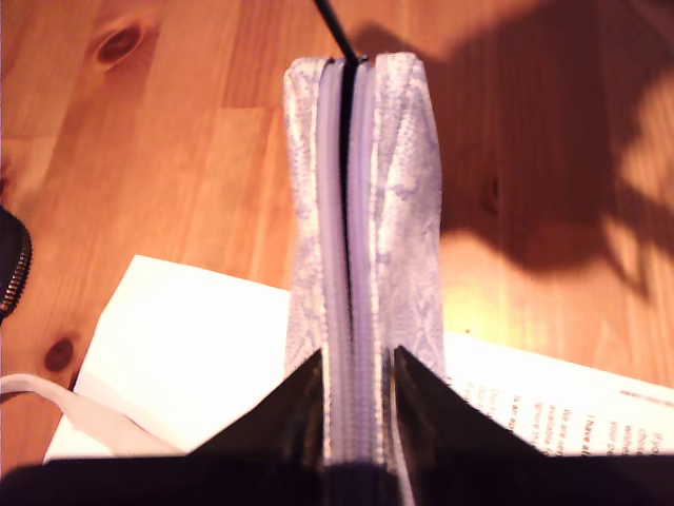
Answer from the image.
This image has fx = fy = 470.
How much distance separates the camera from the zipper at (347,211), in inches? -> The depth is 5.1in.
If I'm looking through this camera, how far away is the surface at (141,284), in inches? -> I'd say 8.8in.
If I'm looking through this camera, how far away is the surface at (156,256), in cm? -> It's roughly 22.8cm from the lens.
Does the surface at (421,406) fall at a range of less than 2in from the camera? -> No
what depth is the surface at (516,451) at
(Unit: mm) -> 78mm.
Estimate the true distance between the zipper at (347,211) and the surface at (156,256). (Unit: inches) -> About 5.3in.
